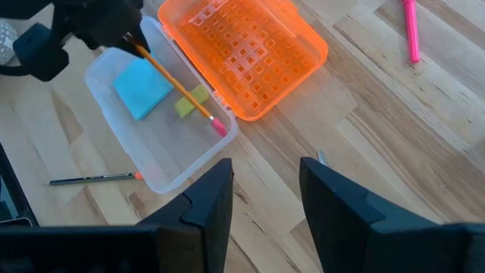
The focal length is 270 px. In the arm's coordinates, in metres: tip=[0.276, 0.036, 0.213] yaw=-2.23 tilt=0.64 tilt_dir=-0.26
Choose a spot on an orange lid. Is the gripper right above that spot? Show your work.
Orange lid: pixel (243, 41)
Going straight down, the gripper lands at: (307, 179)
Gap right in the image ≈ -0.076 m
Gap up in the image ≈ 0.184 m
Image right, in the arm's axes = (cos(yaw), sin(yaw)) = (cos(-2.23), sin(-2.23)) = (-0.612, -0.790)
Image up, in the arm's axes = (-sin(yaw), cos(yaw)) = (0.790, -0.612)
Move = gap right * image right + gap up * image up = -0.076 * (-0.612, -0.790) + 0.184 * (0.790, -0.612) = (0.192, -0.053) m
New position = tip + move = (0.276, 0.036) + (0.192, -0.053) = (0.468, -0.017) m
Length of the move = sqrt(0.192^2 + (-0.053)^2) = 0.199 m
Lined up (within 0.02 m)? 0.199 >= 0.02, so no
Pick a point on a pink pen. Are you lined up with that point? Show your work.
Pink pen: pixel (407, 13)
Going straight down, the gripper lands at: (307, 179)
Gap right in the image ≈ 0.129 m
Gap up in the image ≈ 0.195 m
Image right, in the arm's axes = (cos(yaw), sin(yaw)) = (cos(-2.23), sin(-2.23)) = (-0.612, -0.790)
Image up, in the arm's axes = (-sin(yaw), cos(yaw)) = (0.790, -0.612)
Move = gap right * image right + gap up * image up = 0.129 * (-0.612, -0.790) + 0.195 * (0.790, -0.612) = (0.075, -0.221) m
New position = tip + move = (0.276, 0.036) + (0.075, -0.221) = (0.351, -0.185) m
Length of the move = sqrt(0.075^2 + (-0.221)^2) = 0.233 m
Lined up (within 0.02 m)? 0.233 >= 0.02, so no
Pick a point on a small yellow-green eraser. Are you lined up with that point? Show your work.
Small yellow-green eraser: pixel (188, 105)
Going straight down, the gripper lands at: (307, 179)
Gap right in the image ≈ -0.152 m
Gap up in the image ≈ 0.098 m
Image right, in the arm's axes = (cos(yaw), sin(yaw)) = (cos(-2.23), sin(-2.23)) = (-0.612, -0.790)
Image up, in the arm's axes = (-sin(yaw), cos(yaw)) = (0.790, -0.612)
Move = gap right * image right + gap up * image up = -0.152 * (-0.612, -0.790) + 0.098 * (0.790, -0.612) = (0.170, 0.060) m
New position = tip + move = (0.276, 0.036) + (0.170, 0.060) = (0.446, 0.096) m
Length of the move = sqrt(0.170^2 + 0.060^2) = 0.180 m
Lined up (within 0.02 m)? 0.180 >= 0.02, so no
